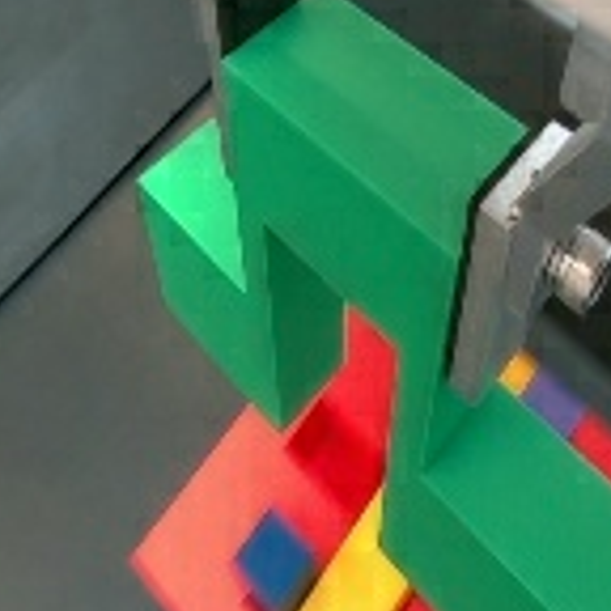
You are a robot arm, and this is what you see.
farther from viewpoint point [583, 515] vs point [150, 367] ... Point [150, 367]
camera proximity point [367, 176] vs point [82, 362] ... Point [367, 176]
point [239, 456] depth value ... 40 cm
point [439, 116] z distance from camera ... 13 cm
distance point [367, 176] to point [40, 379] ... 43 cm
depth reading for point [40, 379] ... 50 cm
